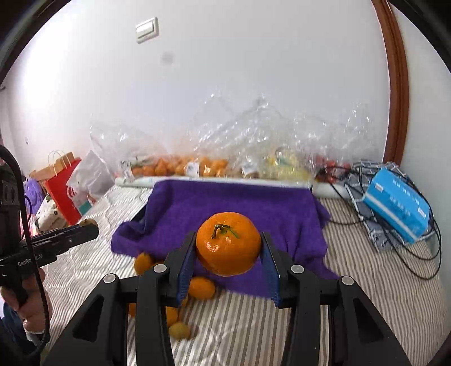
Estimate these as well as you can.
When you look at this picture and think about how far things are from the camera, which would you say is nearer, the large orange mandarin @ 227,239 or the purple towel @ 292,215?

The large orange mandarin sits closer.

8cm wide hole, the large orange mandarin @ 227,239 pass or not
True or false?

true

